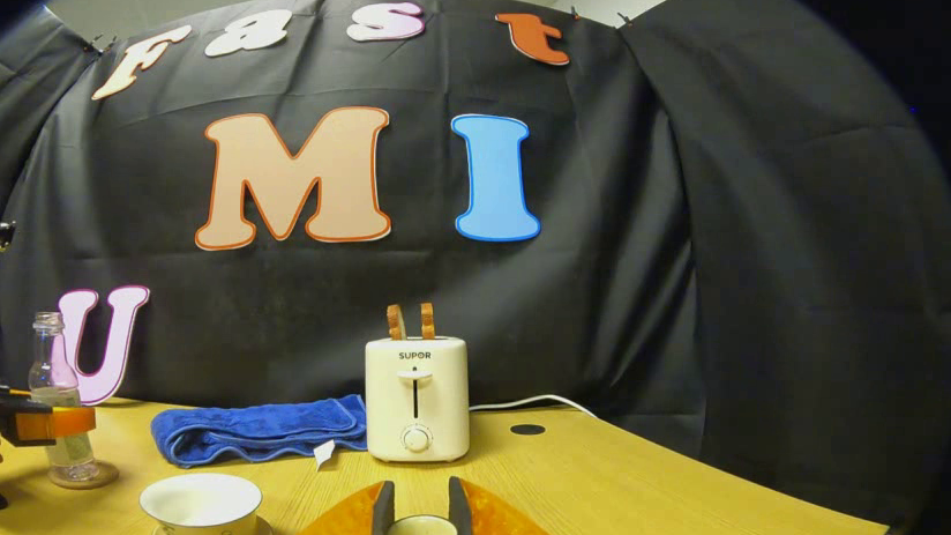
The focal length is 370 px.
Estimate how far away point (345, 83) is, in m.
0.700
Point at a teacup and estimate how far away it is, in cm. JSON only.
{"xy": [201, 504], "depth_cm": 23.0}
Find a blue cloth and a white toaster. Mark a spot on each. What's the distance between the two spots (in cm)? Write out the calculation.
Blue cloth: pixel (263, 432), depth ≈ 52.4 cm
White toaster: pixel (417, 403), depth ≈ 48.0 cm
Gap in the image plane ≈ 25.7 cm
Depth gap = 52.4 - 48.0 = 4.4 cm
Straight-line distance = √(gap in the image plane² + depth gap²) = √(25.7² + 4.4²) = 26.1 cm
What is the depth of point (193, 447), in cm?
42.8
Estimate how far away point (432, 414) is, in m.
0.482
